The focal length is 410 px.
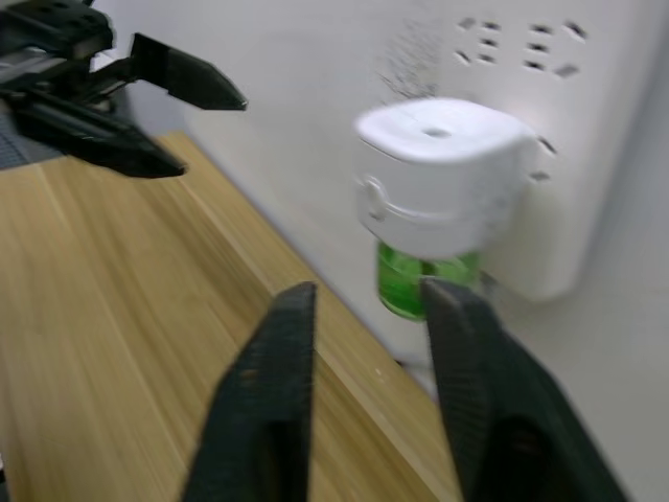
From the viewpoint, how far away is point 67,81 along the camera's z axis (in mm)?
194

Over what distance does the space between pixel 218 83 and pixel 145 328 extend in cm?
25.1

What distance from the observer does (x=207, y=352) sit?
0.37 meters

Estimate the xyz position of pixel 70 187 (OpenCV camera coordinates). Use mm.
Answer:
(-349, -83, 532)

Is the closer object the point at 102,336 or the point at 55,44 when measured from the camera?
the point at 55,44

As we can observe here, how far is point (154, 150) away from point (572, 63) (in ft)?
0.56

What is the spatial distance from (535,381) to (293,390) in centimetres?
4.1

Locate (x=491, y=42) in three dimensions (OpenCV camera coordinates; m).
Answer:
(0.066, -0.088, 0.168)

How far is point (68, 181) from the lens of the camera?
1.771 ft

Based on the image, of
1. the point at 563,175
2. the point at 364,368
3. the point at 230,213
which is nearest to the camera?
the point at 563,175

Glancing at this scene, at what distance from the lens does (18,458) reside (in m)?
0.30

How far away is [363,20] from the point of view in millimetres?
261

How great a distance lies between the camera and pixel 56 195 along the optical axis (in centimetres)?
51.9

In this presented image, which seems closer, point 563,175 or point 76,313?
point 563,175

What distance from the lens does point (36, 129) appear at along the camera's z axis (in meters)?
0.17

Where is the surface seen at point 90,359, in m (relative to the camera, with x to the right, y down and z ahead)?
(-0.219, 0.098, 0.362)

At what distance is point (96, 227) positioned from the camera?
1.589ft

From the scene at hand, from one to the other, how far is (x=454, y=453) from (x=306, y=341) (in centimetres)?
3.5

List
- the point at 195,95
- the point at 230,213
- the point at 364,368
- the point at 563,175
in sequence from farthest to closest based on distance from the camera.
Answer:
the point at 230,213
the point at 364,368
the point at 195,95
the point at 563,175

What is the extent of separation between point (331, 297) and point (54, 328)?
26.9cm

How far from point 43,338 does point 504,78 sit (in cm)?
43.0

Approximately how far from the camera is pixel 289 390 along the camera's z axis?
65 millimetres

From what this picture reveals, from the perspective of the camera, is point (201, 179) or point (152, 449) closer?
point (152, 449)
